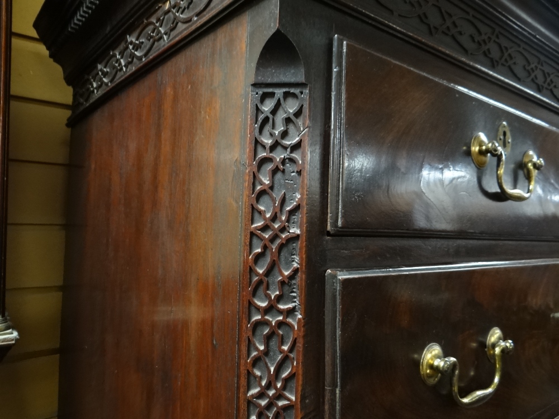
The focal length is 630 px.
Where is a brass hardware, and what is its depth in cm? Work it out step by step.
Location: (452, 368)
Edges: (422, 376), (511, 352)
Span in the image = sqrt((511 - 422)^2 + (376 - 352)^2) = 92 px
Real span ≈ 8.5 cm
Distance = focal length * real span / span in the image = 630 * 8.5 / 92 = 58.2 cm
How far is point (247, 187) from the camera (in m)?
0.521
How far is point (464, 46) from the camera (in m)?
0.650
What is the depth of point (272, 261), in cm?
51.1
